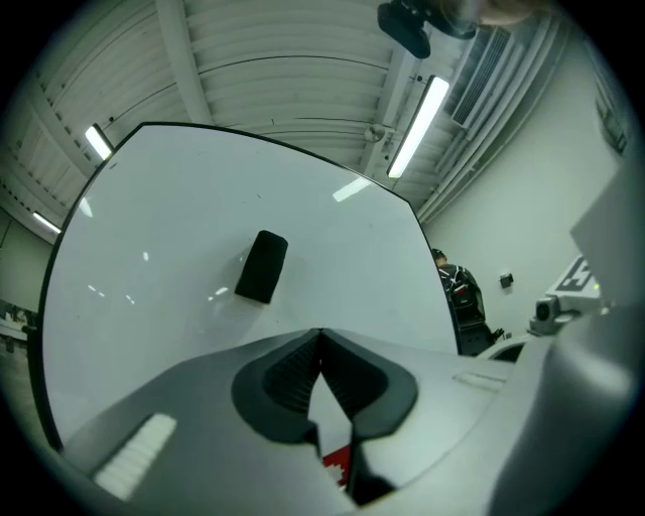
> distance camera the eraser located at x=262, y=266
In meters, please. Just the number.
0.211
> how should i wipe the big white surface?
gently, with something soft and clean
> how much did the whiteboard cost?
can't tell from a photo
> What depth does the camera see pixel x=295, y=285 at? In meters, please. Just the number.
0.251
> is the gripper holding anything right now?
doesn't look like it
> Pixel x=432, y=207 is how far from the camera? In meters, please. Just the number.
2.086
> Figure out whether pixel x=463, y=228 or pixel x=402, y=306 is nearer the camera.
pixel x=402, y=306
